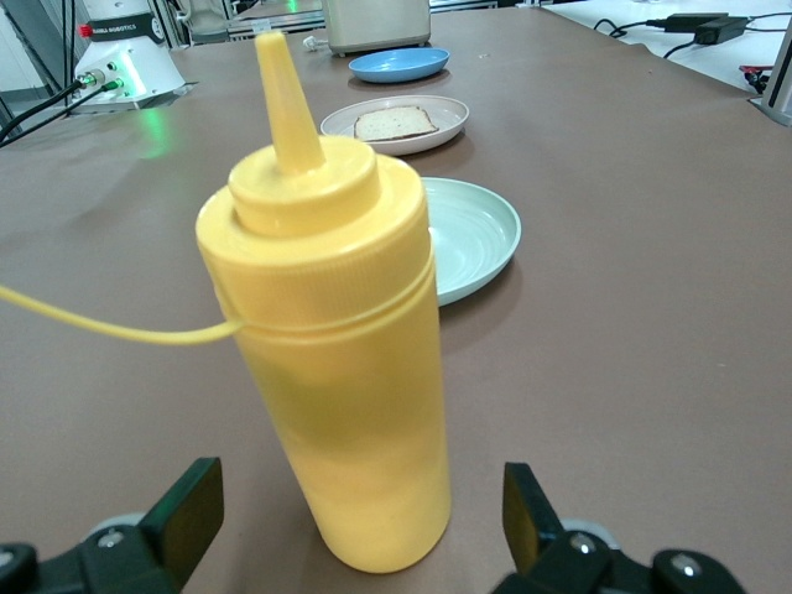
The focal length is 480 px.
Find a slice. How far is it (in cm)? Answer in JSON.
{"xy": [392, 124], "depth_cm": 64.0}
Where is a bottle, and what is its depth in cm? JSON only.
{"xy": [334, 373], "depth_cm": 12.7}
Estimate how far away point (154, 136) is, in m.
0.77
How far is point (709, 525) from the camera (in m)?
0.21
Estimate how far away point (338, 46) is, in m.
1.15
